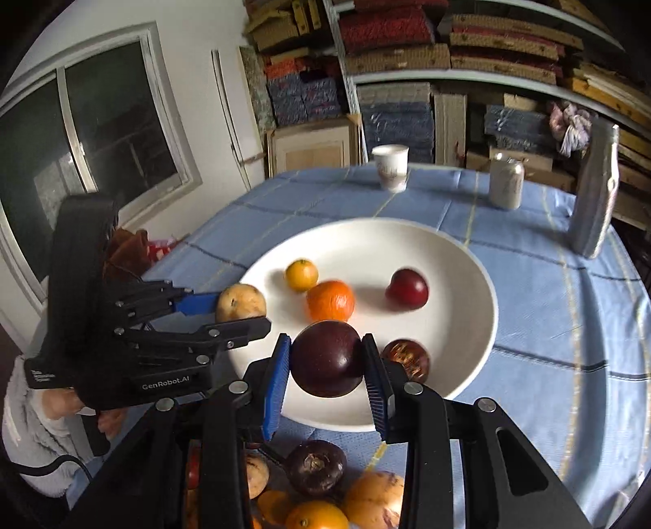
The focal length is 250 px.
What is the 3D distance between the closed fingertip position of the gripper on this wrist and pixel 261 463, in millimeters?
101

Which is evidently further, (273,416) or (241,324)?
(241,324)

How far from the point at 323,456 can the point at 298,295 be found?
0.18m

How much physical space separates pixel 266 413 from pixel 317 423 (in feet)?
0.30

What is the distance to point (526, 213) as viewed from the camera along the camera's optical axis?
33.1cm

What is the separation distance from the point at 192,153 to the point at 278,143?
1.784 ft

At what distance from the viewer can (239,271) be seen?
356mm

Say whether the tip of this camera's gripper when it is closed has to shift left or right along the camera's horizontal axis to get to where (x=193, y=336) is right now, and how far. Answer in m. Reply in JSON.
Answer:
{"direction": "left", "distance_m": 0.079}

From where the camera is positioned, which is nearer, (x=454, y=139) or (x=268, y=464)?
(x=268, y=464)

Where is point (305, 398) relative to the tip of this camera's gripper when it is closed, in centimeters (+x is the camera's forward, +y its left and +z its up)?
(4.7, 1.8, -5.7)

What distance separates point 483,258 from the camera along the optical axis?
275mm

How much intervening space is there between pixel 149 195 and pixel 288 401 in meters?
1.42

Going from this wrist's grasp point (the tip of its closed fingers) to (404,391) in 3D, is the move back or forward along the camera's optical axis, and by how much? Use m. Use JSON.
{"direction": "back", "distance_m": 0.058}

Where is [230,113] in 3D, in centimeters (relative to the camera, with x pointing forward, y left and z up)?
(120.8, 59.6, 100.2)

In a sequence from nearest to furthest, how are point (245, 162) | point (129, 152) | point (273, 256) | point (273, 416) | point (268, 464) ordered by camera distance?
point (273, 416)
point (268, 464)
point (273, 256)
point (129, 152)
point (245, 162)

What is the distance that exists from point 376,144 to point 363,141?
74mm

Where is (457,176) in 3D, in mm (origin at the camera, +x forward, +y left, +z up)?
(469, -286, 222)

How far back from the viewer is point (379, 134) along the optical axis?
1.19 meters

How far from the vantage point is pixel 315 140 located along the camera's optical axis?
1283 mm

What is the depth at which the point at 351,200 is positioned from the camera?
0.47m

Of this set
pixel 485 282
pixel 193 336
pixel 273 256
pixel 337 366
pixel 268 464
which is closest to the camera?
pixel 337 366

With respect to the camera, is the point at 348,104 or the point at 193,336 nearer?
the point at 193,336

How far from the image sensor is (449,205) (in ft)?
1.28

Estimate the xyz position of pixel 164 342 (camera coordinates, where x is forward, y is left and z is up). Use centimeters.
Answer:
(11.3, 9.0, -3.6)

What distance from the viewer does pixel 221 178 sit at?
1.34 metres

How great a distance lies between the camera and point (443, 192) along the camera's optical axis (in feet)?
1.43

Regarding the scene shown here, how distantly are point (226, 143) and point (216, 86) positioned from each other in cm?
39.4
